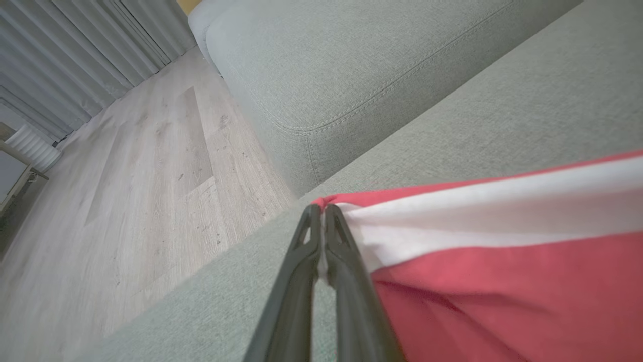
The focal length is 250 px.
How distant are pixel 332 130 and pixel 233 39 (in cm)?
52.4

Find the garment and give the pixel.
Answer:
(502, 281)

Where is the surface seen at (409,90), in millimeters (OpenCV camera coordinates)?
(111, -129, 310)

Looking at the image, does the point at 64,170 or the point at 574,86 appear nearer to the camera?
the point at 574,86

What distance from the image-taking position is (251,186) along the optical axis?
2.729 ft

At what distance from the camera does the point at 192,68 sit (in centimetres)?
210.7

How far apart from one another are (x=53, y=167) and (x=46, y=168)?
66 millimetres

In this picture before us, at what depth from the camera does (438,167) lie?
15.1 centimetres

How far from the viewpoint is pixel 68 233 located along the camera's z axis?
1.174m

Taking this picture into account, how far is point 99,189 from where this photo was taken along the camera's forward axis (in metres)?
1.327

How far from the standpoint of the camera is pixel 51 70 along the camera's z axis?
7.490ft

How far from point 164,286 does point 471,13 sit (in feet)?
3.043

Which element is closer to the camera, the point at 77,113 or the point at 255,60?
the point at 255,60

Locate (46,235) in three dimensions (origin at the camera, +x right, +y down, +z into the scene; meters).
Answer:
(-1.507, 0.232, 1.266)

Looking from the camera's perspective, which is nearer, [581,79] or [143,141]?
[581,79]

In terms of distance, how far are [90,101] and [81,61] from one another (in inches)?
16.46

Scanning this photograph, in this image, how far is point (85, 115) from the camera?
2624mm

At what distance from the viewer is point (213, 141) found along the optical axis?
1.131 m
